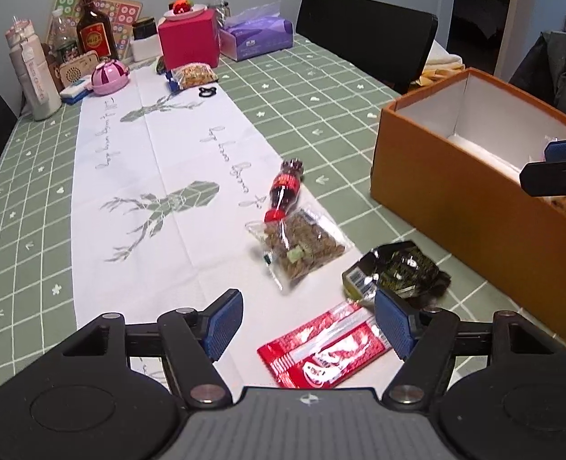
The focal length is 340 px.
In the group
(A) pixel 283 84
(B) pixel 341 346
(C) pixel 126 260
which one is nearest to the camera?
(B) pixel 341 346

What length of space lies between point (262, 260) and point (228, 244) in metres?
0.04

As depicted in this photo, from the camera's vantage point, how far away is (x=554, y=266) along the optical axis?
0.710ft

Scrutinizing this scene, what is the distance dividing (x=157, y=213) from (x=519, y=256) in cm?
38.7

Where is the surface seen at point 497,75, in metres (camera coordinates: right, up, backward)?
(1.526, 1.104, -1.879)

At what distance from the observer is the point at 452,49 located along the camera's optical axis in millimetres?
2499

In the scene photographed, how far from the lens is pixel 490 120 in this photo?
392mm

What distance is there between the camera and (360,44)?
701 millimetres

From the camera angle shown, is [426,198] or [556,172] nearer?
[556,172]

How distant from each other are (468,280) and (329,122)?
0.31 metres

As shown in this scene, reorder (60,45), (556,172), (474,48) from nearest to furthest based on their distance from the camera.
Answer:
(556,172)
(60,45)
(474,48)

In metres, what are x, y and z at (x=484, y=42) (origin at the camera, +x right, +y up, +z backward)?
(1.929, 1.811, -2.466)

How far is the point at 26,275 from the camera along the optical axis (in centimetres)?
33.1

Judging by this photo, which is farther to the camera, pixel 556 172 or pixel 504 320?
pixel 556 172

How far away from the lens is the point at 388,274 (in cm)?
28.5

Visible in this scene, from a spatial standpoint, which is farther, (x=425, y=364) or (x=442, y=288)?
(x=442, y=288)

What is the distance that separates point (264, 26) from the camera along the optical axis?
2.159 feet

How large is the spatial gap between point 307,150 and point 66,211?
349mm

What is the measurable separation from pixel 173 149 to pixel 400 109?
32.1 centimetres

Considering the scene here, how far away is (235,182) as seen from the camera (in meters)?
0.41

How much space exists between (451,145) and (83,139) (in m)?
0.58

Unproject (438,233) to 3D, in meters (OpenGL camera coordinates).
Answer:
(0.158, -0.005, -0.318)

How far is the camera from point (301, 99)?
1.782 feet
